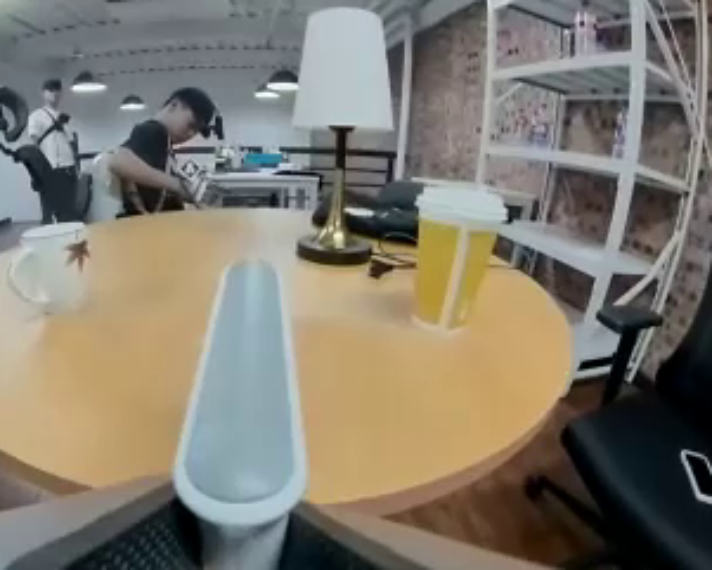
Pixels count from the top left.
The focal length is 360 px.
Question: The point at x=341, y=218 or the point at x=426, y=294, which one's closer? Answer in a sentence.
Answer: Of the two, the point at x=426, y=294 and the point at x=341, y=218, the one nearest the camera is the point at x=426, y=294.

Question: Given the point at x=3, y=95 and the handle seen at x=29, y=277, return the one farther from the camera. Answer in a sentence.
Answer: Between the point at x=3, y=95 and the handle seen at x=29, y=277, the greater distance from the camera belongs to the point at x=3, y=95.

Question: In the actual world, the point at x=3, y=95 is how far from the point at x=479, y=270, in centimetres? No need to be exact. Answer in a sentence.
Answer: The estimated distance from the point at x=479, y=270 to the point at x=3, y=95 is 127 cm.

Question: Between the handle seen at x=29, y=277 and the point at x=426, y=294, what's the distance, in centimetres? No need to be exact. Answer in a sentence.
Answer: Taking depth into account, the handle seen at x=29, y=277 and the point at x=426, y=294 are 40 cm apart.

